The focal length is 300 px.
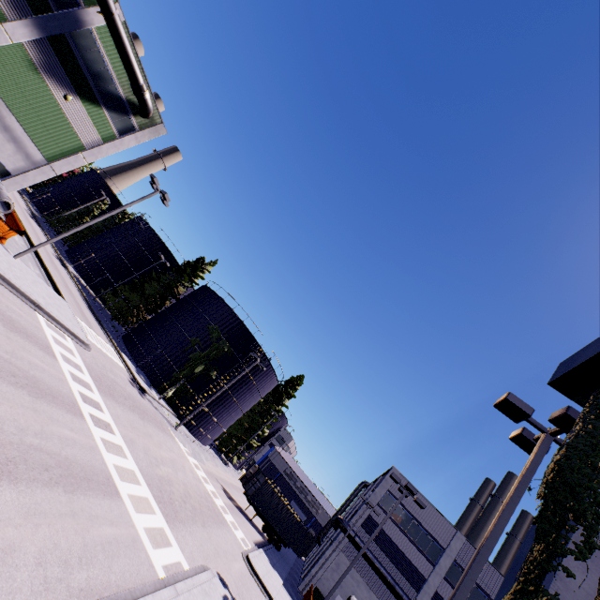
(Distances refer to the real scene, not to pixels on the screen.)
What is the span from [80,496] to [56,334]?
11.4 meters

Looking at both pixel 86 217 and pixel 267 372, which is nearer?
pixel 267 372

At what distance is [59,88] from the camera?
2198 centimetres

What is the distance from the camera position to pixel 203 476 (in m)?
25.9

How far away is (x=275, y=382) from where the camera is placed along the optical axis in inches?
1652

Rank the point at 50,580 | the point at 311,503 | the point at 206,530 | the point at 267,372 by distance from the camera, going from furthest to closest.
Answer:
1. the point at 311,503
2. the point at 267,372
3. the point at 206,530
4. the point at 50,580

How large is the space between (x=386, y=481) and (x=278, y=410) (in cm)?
2069

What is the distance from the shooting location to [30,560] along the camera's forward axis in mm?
5988

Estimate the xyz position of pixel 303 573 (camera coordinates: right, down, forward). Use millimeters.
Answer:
(386, 32167, 35312)

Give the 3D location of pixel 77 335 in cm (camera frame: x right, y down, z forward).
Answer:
(-1429, 226, 1925)

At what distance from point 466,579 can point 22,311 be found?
1949 centimetres

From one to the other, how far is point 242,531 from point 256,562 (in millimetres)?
4606

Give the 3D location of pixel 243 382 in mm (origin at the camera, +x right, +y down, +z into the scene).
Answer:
(-7054, 10203, 37312)

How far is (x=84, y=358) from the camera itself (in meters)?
18.4

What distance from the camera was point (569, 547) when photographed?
3852 mm

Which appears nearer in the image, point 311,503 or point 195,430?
point 195,430

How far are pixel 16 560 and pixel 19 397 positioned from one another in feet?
17.8

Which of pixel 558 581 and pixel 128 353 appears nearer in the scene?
pixel 558 581

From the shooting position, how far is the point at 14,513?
252 inches

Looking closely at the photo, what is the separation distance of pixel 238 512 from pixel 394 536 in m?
16.3

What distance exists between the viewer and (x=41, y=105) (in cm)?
2186

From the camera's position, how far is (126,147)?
26.8m

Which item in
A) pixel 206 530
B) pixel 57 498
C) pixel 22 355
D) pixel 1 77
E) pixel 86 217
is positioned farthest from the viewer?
pixel 86 217
